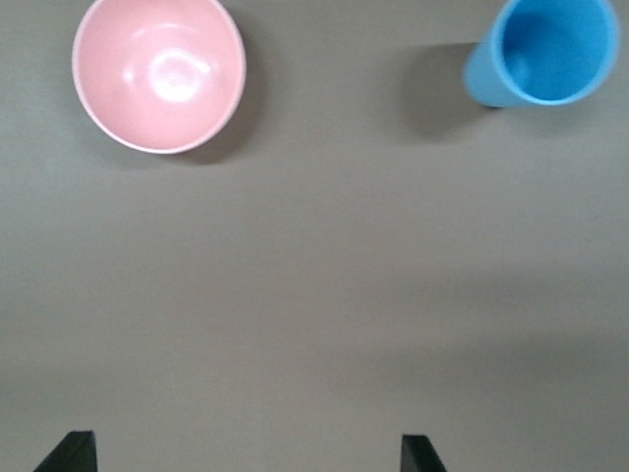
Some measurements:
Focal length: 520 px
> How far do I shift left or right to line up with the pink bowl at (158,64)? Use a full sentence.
In the left-right direction, the pink bowl at (158,64) is displaced from the claw by 0.099 m left.
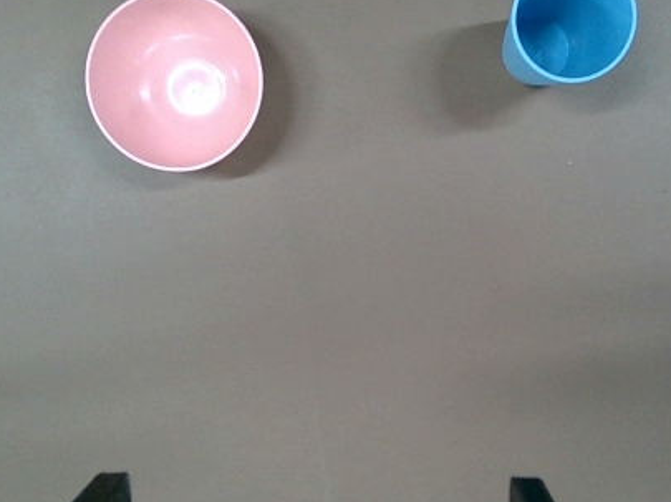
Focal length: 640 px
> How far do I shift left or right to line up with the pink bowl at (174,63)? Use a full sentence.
In the left-right direction, the pink bowl at (174,63) is displaced from the claw by 0.143 m left.
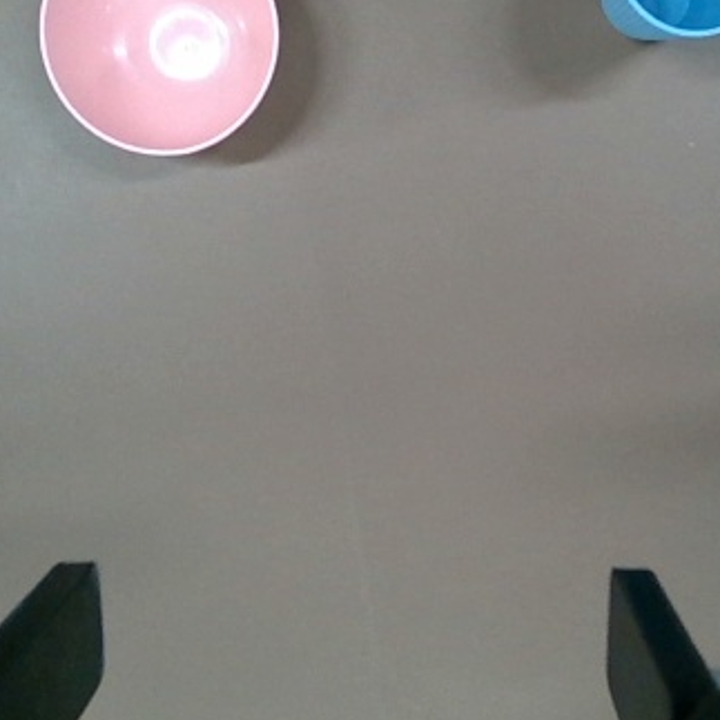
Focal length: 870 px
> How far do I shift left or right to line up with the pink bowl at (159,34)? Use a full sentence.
In the left-right direction, the pink bowl at (159,34) is displaced from the claw by 0.144 m left.
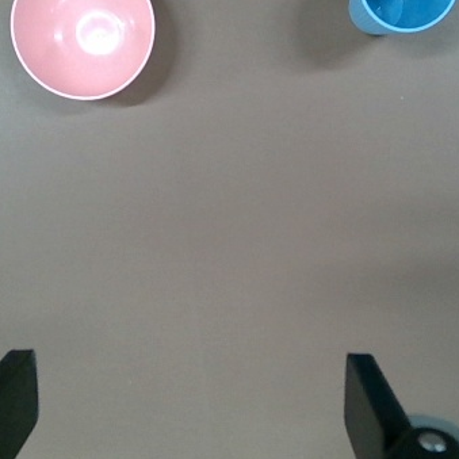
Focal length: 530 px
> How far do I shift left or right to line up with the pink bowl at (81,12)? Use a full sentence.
In the left-right direction, the pink bowl at (81,12) is displaced from the claw by 0.135 m left.
